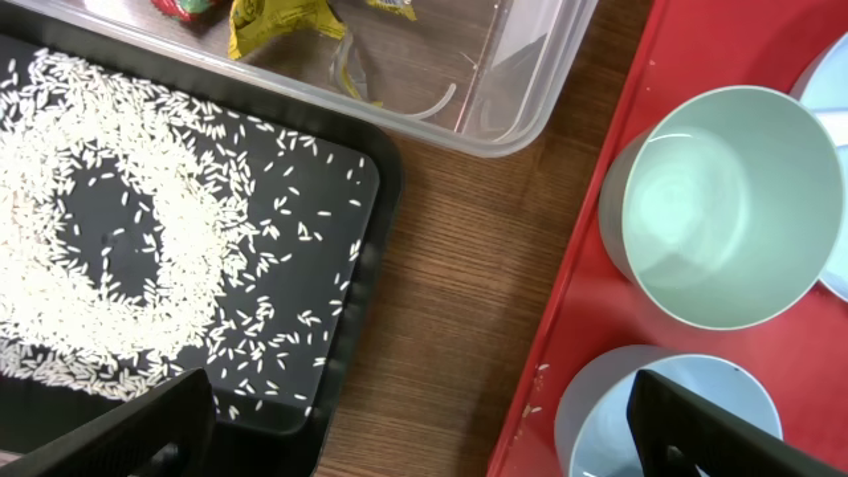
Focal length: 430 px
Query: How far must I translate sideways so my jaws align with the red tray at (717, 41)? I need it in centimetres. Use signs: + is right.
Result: 16.9
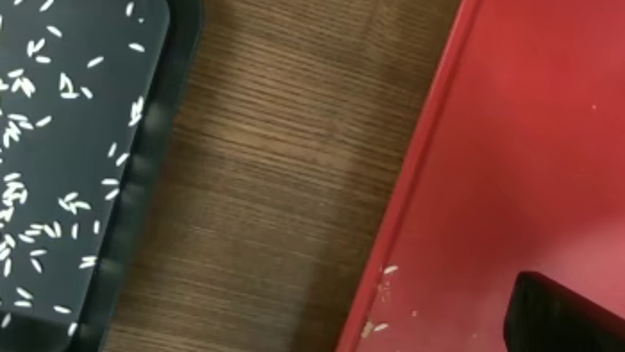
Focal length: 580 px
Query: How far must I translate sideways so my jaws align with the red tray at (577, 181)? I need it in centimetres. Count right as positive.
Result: 15.8
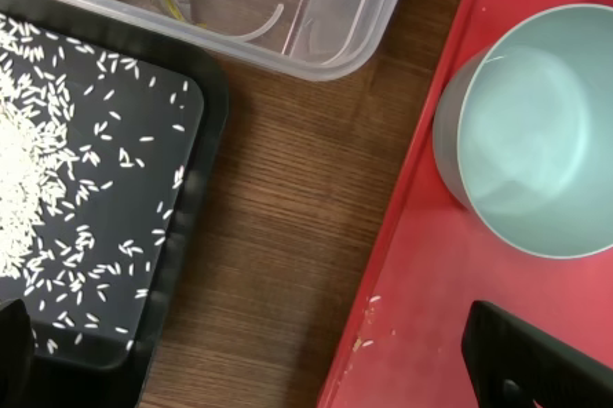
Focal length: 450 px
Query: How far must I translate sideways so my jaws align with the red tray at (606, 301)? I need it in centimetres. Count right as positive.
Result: 22.0
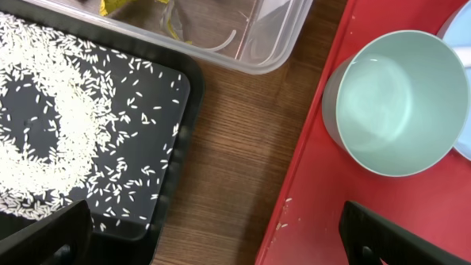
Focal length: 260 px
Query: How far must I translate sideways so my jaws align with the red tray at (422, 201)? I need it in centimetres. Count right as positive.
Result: 22.1
